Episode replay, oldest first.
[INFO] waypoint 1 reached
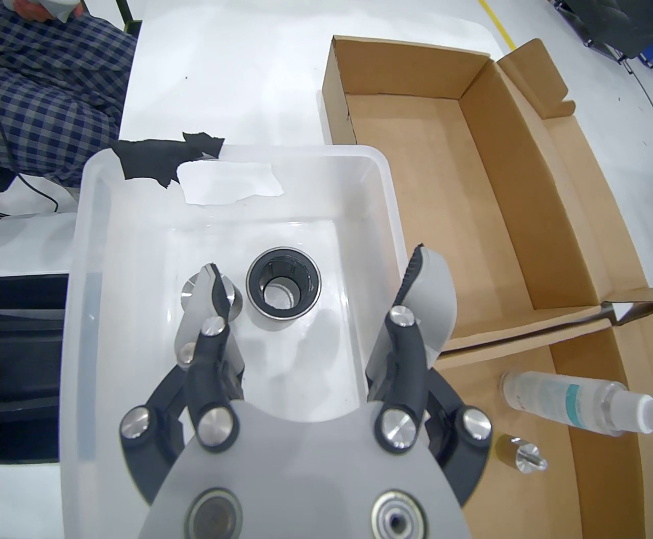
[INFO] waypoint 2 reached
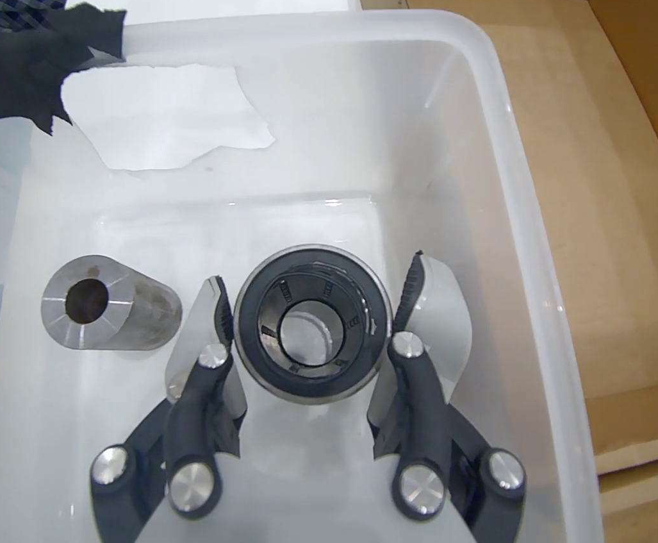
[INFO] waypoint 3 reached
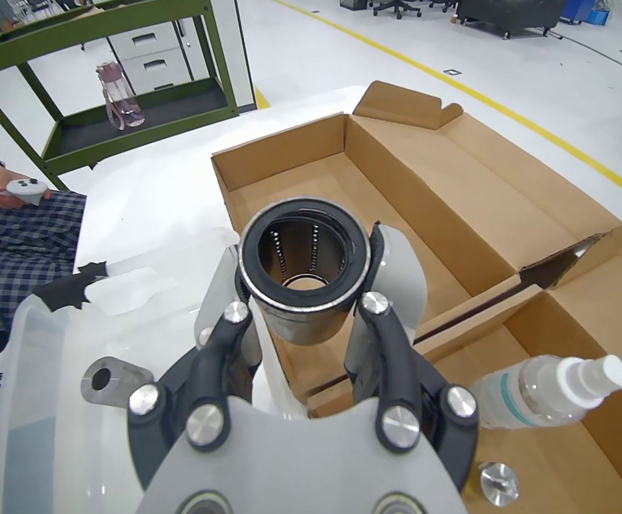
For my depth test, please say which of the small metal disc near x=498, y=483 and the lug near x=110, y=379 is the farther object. The lug.
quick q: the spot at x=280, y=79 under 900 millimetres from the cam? No.
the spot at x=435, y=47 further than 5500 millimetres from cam No.
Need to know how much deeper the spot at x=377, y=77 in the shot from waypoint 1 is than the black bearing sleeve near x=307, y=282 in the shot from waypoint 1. Roughly 123 millimetres.
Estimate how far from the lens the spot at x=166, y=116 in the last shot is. Roughly 965 millimetres.
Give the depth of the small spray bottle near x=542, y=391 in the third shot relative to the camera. Roughly 137 millimetres.
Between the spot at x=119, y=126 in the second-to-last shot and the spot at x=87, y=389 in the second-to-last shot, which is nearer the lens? The spot at x=119, y=126 in the second-to-last shot.
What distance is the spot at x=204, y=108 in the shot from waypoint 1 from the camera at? Roughly 282 millimetres.
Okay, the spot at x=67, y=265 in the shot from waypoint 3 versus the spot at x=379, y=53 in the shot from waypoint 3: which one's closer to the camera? The spot at x=67, y=265 in the shot from waypoint 3.
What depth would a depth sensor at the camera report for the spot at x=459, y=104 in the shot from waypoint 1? Roughly 340 millimetres.
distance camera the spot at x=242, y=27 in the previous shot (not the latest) Roughly 93 millimetres.
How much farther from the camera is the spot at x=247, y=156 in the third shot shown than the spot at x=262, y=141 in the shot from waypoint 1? 95 millimetres.
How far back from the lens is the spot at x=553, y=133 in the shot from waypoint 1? Roughly 381 millimetres.
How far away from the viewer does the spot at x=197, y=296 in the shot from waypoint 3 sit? Roughly 293 millimetres.
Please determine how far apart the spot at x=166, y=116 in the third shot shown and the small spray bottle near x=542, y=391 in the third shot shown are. Roughly 1239 millimetres.
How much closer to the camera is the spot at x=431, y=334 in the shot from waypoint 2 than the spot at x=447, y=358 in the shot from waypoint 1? 76 millimetres.
